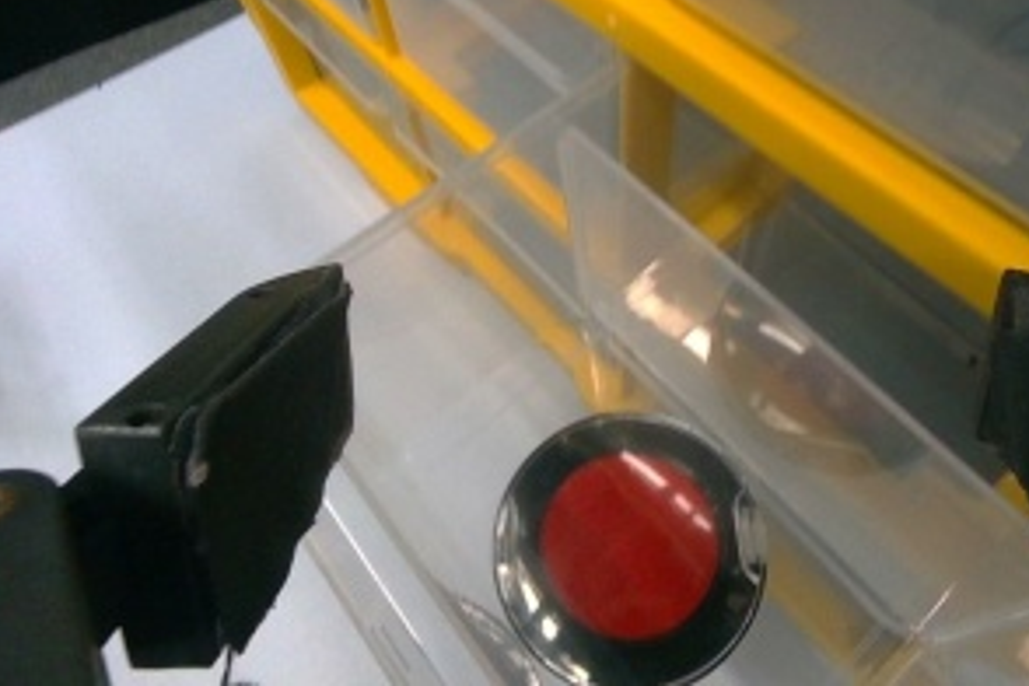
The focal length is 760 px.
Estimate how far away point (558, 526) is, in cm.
17.2
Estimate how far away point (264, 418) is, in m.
0.07
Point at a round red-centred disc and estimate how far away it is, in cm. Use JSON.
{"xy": [631, 554], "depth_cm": 16.6}
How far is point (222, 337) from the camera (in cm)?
7.4
